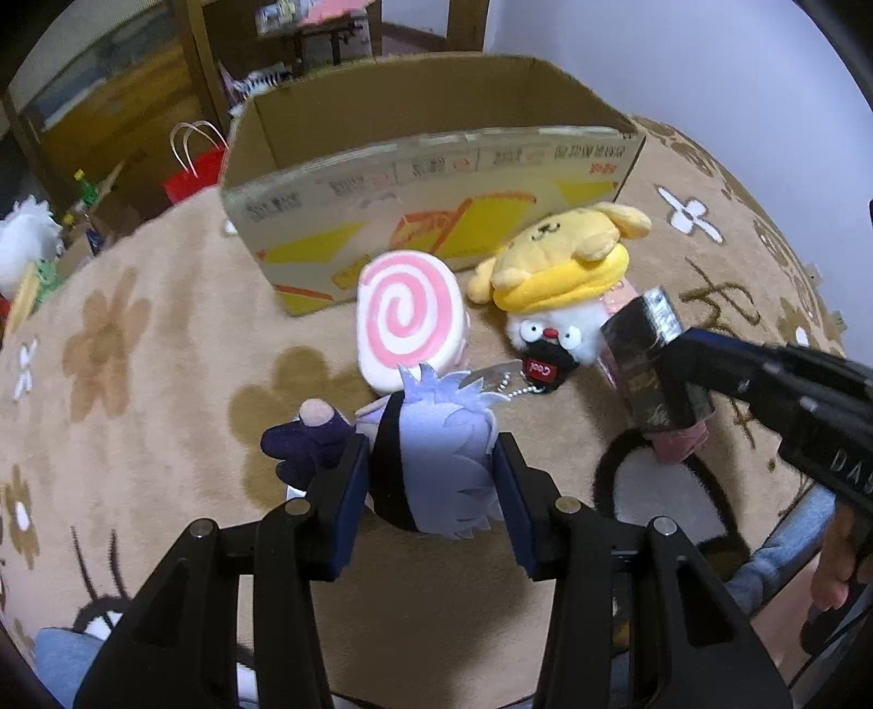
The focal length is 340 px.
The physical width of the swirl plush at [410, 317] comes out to 5.6cm.
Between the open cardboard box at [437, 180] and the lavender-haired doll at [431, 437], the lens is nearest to the lavender-haired doll.
